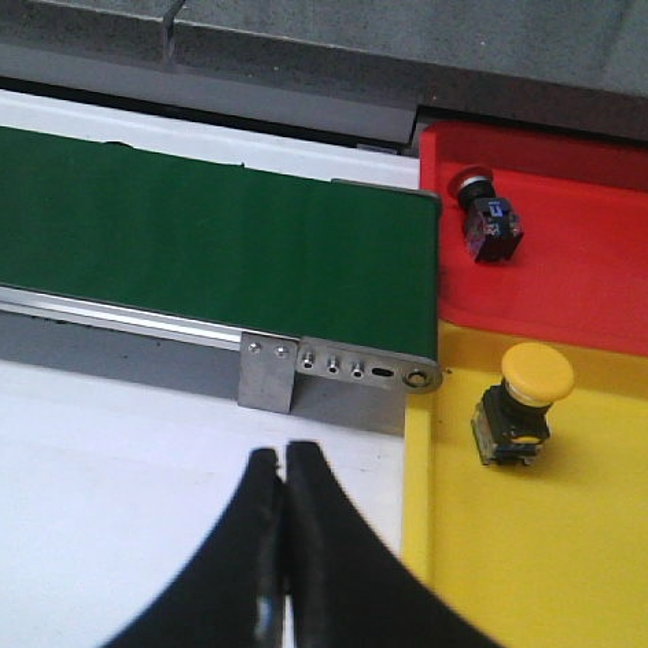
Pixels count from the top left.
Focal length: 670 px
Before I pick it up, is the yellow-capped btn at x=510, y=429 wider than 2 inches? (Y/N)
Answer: N
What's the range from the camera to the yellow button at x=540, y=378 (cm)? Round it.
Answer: Somewhere near 36 centimeters.
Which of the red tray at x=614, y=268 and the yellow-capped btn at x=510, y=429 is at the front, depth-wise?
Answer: It's the yellow-capped btn.
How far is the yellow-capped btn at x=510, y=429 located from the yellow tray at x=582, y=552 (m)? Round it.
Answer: Just about 0.08 meters.
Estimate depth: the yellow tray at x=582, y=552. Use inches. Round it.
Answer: Around 15 inches.
